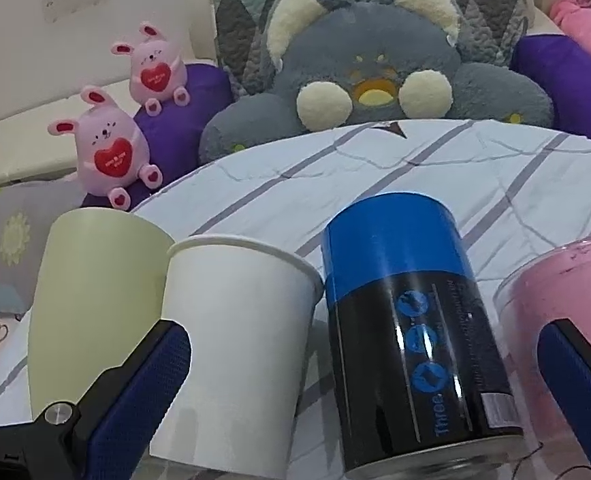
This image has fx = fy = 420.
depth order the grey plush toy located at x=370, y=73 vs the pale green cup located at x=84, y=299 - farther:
grey plush toy
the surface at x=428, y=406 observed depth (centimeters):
11.5
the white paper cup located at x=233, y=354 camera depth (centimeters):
14.5
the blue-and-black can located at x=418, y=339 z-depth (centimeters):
12.8
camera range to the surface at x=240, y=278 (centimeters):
15.6
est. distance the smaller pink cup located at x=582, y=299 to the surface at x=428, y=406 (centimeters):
6.7
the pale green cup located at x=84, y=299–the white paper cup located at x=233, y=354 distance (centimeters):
7.1
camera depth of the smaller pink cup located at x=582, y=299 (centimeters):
12.0
